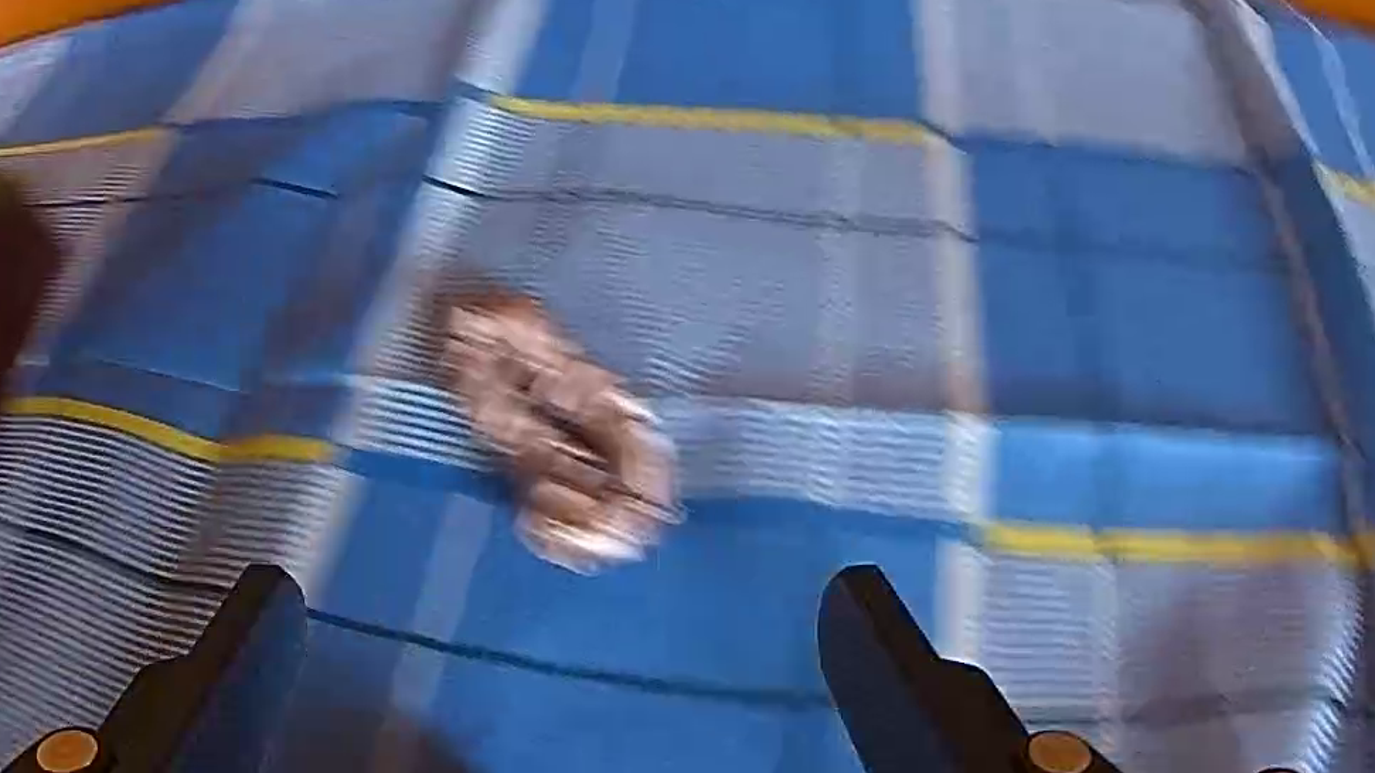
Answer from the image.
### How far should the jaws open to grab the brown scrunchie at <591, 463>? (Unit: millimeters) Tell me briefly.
A grasp on the brown scrunchie at <591, 463> requires a jaw opening of about 38 mm.

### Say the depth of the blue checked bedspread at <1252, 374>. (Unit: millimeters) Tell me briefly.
In camera coordinates, the blue checked bedspread at <1252, 374> has a depth of 207 mm.

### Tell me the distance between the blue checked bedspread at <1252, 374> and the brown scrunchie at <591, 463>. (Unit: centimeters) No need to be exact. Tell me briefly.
From the blue checked bedspread at <1252, 374> to the brown scrunchie at <591, 463> it is 21 cm.

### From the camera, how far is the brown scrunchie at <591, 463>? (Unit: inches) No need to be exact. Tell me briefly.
Seen from the camera, the brown scrunchie at <591, 463> lies at a depth of 8 in.

